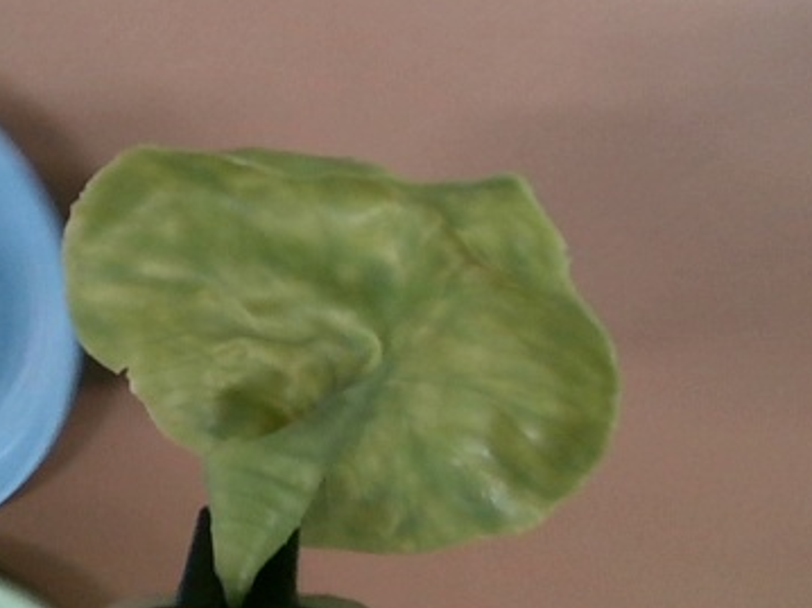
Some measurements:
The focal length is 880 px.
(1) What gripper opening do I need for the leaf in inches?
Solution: 3.0 inches
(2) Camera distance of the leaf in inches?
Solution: 5.4 inches
